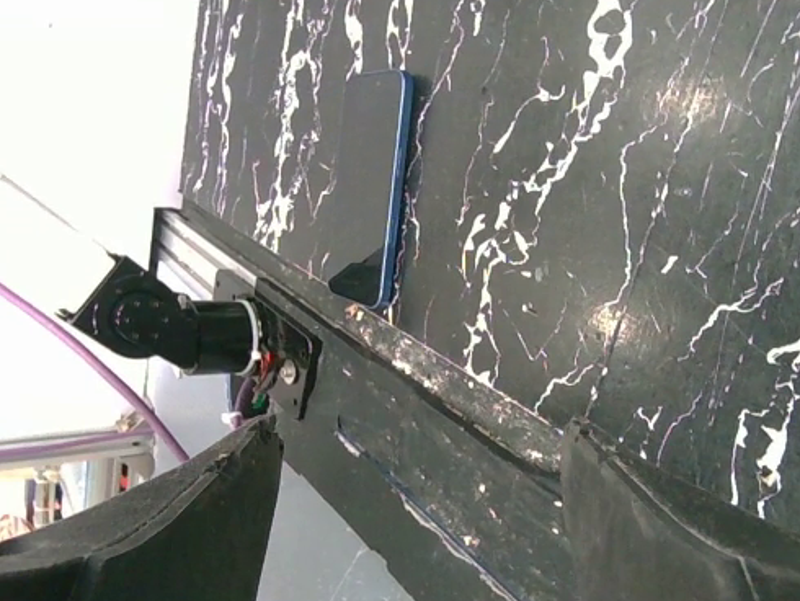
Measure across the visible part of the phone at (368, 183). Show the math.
Real span ~ 14.4 cm
Edge pixels: (356, 301), (381, 72)
Apparent span = sqrt((381 - 356)**2 + (301 - 72)**2) = 230 px
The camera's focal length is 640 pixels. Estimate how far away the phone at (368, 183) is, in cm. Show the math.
Distance = focal length * real span / apparent span = 640 * 14.4 / 230 = 40.1 cm
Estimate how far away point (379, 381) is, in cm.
42.9
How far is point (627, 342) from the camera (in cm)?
27.5
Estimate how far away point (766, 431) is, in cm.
23.2
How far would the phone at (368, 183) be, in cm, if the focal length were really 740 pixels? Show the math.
Distance = focal length * real span / apparent span = 740 * 14.4 / 230 = 46.3 cm
